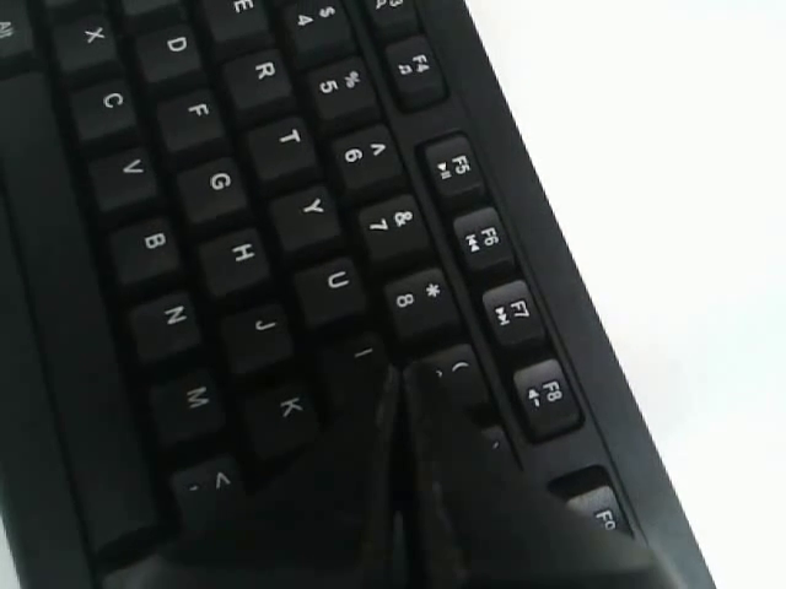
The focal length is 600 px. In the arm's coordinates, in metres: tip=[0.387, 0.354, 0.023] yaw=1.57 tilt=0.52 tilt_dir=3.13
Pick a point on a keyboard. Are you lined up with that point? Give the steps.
Keyboard: pixel (272, 201)
Going straight down, the gripper lands at: (398, 433)
Error right in the image ≈ -0.030 m
Error up in the image ≈ 0.052 m
Image right, in the arm's axes = (cos(yaw), sin(yaw)) = (cos(1.57), sin(1.57)) = (0.001, 1.000)
Image up, in the arm's axes = (-sin(yaw), cos(yaw)) = (-1.000, 0.001)
Move = error right × image right + error up × image up = -0.030 × (0.001, 1.000) + 0.052 × (-1.000, 0.001) = (-0.052, -0.030) m
Goal = tip + move = (0.387, 0.354) + (-0.052, -0.030) = (0.335, 0.324) m
Distance to move = √((-0.052)² + (-0.030)²) = 0.060 m
Lined up (within 0.02 m)? 0.060 ≥ 0.02, so no
